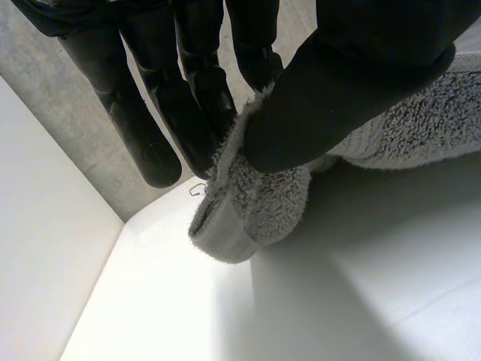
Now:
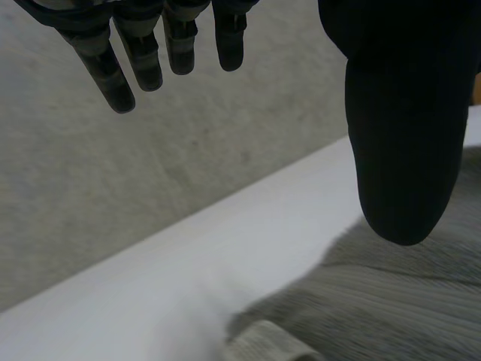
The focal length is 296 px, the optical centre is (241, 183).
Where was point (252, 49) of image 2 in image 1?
out of view
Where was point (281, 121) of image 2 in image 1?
out of view
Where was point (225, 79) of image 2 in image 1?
out of view
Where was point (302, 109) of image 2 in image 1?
out of view
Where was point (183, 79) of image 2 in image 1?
out of view
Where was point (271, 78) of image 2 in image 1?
out of view
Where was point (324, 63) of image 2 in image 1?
out of view
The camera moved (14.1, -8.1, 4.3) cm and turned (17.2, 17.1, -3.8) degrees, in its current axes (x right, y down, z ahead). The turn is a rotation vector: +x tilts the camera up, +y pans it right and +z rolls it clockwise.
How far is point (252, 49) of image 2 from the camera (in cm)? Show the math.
Same point in image 1: out of view, so can't triangulate
Depth by eye ≈ 74.9 cm
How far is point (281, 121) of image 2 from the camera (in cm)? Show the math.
Same point in image 1: out of view, so can't triangulate
Depth by eye ≈ 79.5 cm
